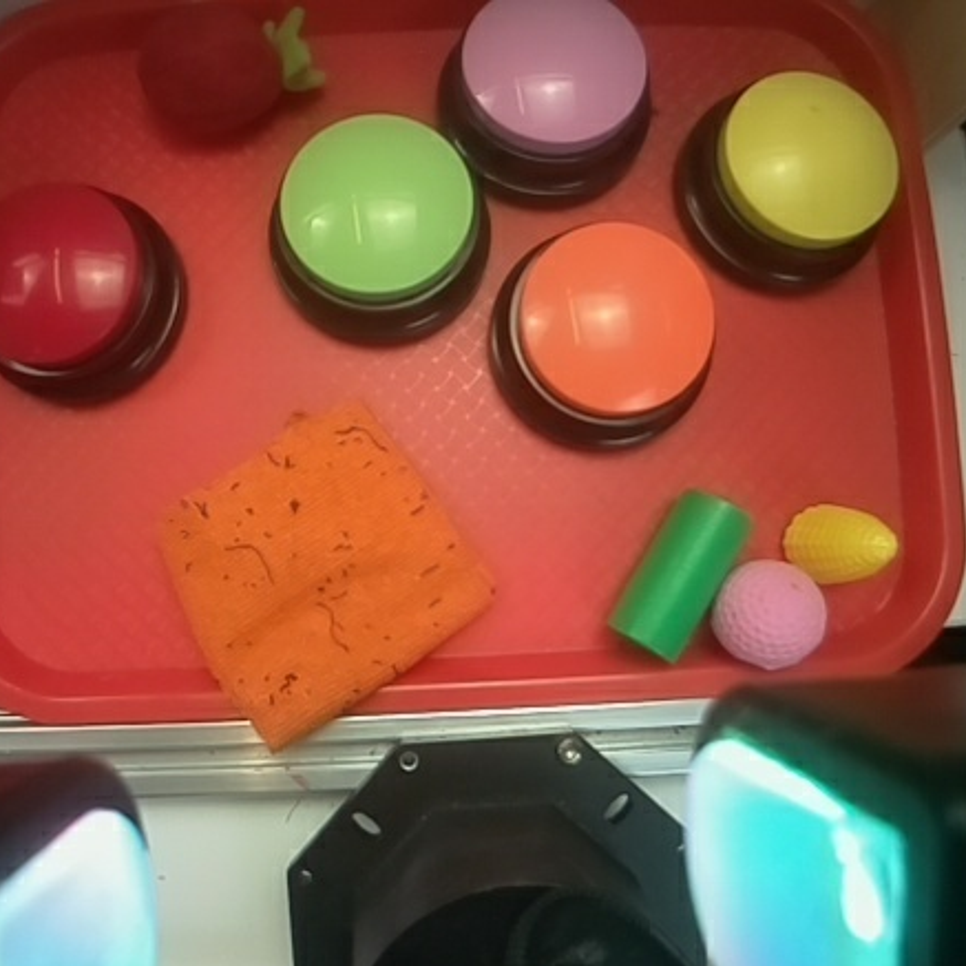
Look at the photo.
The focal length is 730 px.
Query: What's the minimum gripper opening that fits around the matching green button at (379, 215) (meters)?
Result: 0.075 meters
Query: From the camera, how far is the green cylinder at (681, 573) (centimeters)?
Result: 26.7 centimeters
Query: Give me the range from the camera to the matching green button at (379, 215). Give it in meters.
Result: 0.262 meters
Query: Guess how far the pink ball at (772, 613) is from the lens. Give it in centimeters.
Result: 26.0 centimeters
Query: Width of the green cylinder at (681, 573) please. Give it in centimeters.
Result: 3.0 centimeters
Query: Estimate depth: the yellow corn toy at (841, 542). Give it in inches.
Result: 10.5 inches
